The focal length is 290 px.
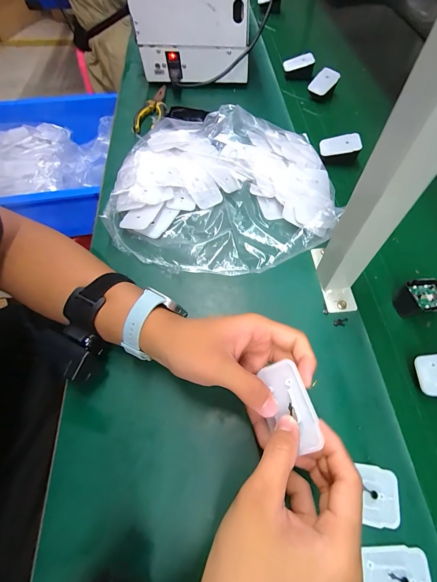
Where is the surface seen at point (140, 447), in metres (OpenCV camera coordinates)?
(-0.074, 0.155, 0.308)

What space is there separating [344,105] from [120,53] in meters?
1.00

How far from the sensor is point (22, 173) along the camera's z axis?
0.70 meters

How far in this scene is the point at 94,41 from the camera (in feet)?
3.73

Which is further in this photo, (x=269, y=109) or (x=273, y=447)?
(x=269, y=109)

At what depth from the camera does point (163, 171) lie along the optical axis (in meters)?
0.44

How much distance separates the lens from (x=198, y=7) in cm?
48.7

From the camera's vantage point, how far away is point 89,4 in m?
1.05

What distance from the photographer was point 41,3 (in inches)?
58.62

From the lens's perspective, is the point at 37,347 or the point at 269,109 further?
the point at 269,109

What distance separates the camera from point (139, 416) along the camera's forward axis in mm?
319

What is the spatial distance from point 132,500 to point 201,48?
2.339 ft

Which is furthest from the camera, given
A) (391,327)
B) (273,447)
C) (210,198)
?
(210,198)

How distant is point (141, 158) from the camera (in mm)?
439

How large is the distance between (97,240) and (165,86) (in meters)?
0.41

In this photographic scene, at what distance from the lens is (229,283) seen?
1.249 feet

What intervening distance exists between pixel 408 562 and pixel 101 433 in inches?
11.84

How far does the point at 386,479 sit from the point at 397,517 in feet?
0.10

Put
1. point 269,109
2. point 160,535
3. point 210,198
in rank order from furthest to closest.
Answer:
point 269,109 → point 210,198 → point 160,535

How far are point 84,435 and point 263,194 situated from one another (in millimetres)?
378

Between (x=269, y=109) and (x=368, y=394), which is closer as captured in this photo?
(x=368, y=394)

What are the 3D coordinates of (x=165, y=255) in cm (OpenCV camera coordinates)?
(-6.9, -5.0, 40.0)

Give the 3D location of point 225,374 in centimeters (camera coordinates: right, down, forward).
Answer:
(0.7, 6.2, 22.2)
